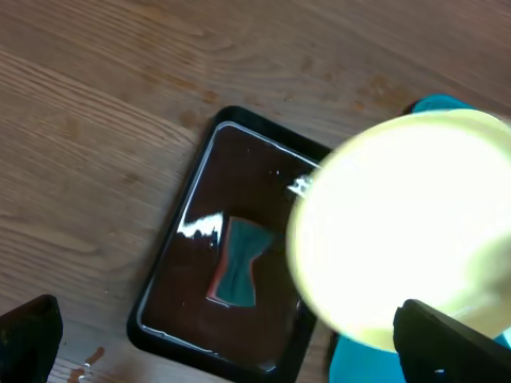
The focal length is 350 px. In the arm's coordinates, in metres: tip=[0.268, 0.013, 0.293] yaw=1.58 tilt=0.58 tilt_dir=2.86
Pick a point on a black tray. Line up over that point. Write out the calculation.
Black tray: at (150, 339)
Where the gripper would land: (177, 248)
Offset right in the picture ≈ -0.027 m
Offset up in the picture ≈ -0.098 m
Picture right, in the arm's axes = (cos(yaw), sin(yaw)) = (cos(1.58), sin(1.58)) = (-0.009, 1.000)
Picture up, in the arm's axes = (-sin(yaw), cos(yaw)) = (-1.000, -0.009)
Move = offset right × picture right + offset up × picture up = -0.027 × (-0.009, 1.000) + (-0.098) × (-1.000, -0.009) = (0.098, -0.026) m
New position = tip + move = (0.268, 0.013) + (0.098, -0.026) = (0.366, -0.013) m
Length of the move = √(0.098² + (-0.026)²) = 0.101 m
Lined up before the move (within 0.02 m)? 0.101 ≥ 0.02, so no
